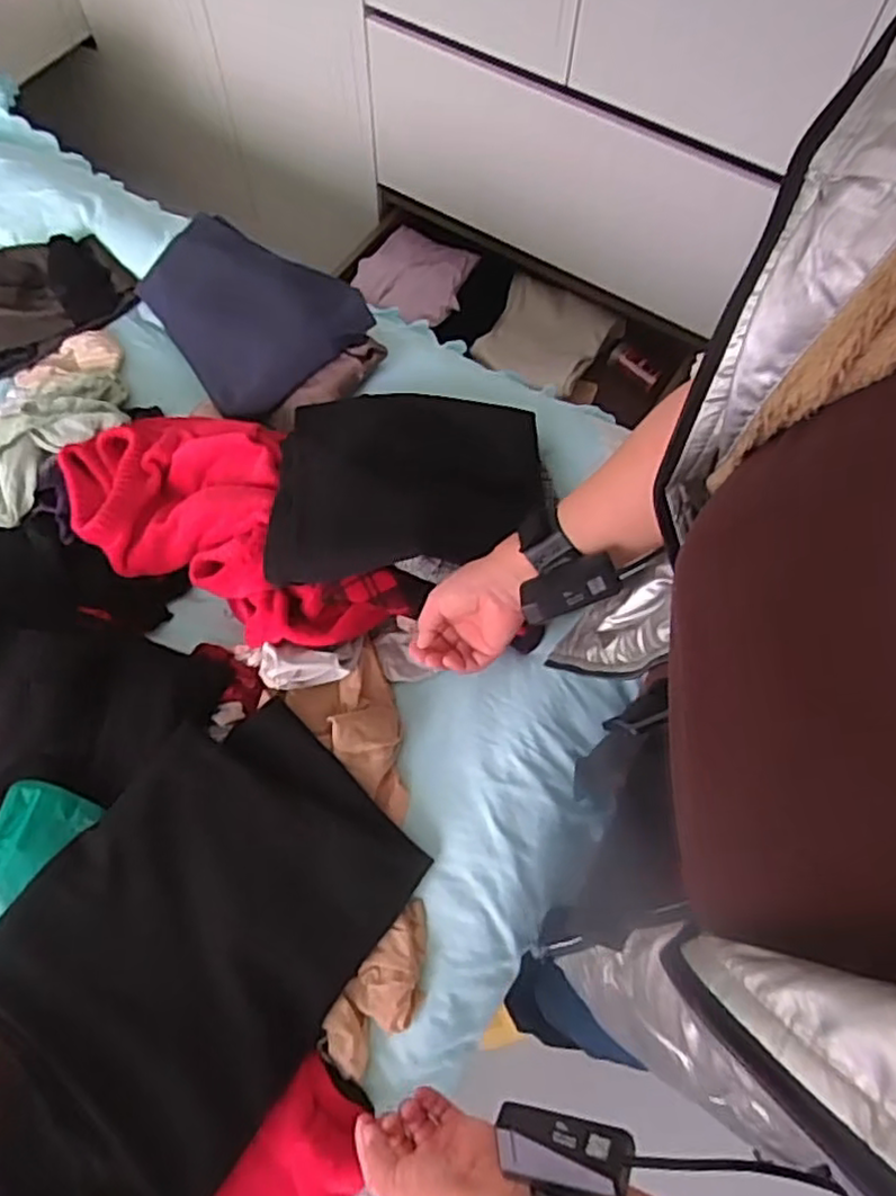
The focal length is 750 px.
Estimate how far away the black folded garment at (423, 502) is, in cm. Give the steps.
Opposite edges: (271, 513), (546, 479)
True span ≈ 31.9 cm
Apparent span = √((546 - 271)² + (513 - 479)²) = 277 px
Distance = focal length × true span / apparent span = 750 × 31.9 / 277 = 86.4 cm
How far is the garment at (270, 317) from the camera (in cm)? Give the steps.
Opposite edges: (190, 221), (310, 378)
True span ≈ 26.8 cm
Apparent span = √((310 - 190)² + (378 - 221)²) = 198 px
Distance = focal length × true span / apparent span = 750 × 26.8 / 198 = 101.5 cm
